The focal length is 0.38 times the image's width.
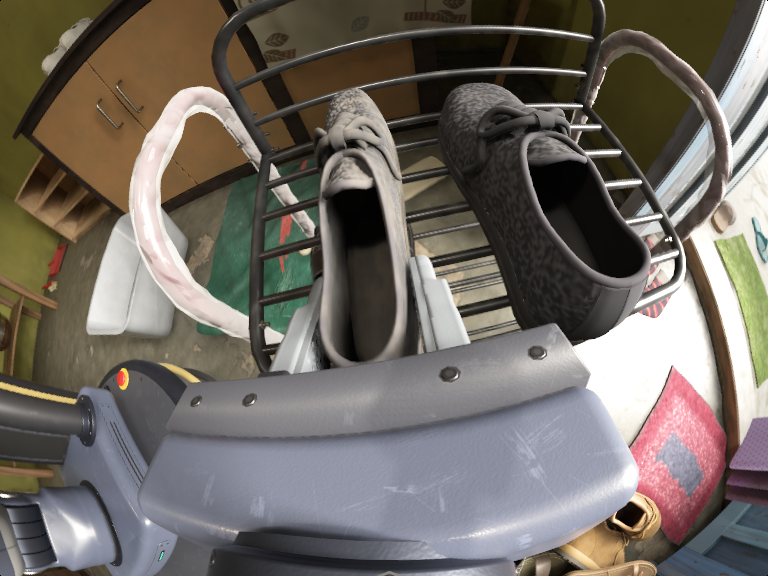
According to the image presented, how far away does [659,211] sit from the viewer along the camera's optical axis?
0.19 m

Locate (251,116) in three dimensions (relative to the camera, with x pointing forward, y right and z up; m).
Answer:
(0.248, -0.141, 0.183)

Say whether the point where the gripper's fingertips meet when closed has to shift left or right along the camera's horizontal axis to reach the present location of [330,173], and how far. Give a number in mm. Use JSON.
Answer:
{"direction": "left", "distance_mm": 22}

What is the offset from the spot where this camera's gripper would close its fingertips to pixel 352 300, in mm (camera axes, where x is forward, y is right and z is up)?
(11, -13, -10)

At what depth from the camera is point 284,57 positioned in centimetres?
52.9

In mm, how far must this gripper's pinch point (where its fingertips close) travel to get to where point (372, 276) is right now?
15

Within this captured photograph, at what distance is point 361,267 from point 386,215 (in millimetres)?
56

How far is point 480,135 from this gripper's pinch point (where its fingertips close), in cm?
12.0

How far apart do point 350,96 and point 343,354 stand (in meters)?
0.21

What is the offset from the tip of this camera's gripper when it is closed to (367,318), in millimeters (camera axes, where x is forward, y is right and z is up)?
(6, -4, -20)

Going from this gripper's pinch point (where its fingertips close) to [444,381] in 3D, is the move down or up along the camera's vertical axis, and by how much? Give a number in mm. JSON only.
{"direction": "down", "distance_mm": 23}

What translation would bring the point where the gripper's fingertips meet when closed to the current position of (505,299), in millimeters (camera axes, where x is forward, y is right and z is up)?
(40, 93, -11)

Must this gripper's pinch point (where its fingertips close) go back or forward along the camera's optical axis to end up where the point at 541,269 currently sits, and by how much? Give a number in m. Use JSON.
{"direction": "back", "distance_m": 0.019}

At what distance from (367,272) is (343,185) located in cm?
6.5

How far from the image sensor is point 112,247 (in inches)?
27.96

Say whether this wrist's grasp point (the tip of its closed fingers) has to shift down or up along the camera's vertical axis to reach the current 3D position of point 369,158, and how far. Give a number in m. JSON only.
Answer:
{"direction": "up", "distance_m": 0.061}

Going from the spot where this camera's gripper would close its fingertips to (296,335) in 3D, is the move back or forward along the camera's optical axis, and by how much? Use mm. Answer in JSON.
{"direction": "back", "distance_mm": 47}

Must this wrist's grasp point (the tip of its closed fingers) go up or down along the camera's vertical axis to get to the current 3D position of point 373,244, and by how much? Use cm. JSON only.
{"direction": "up", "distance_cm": 2.4}

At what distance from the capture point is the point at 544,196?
0.19 meters

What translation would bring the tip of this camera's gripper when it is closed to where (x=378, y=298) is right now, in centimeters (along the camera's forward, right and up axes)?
(0.9, 0.2, -0.9)
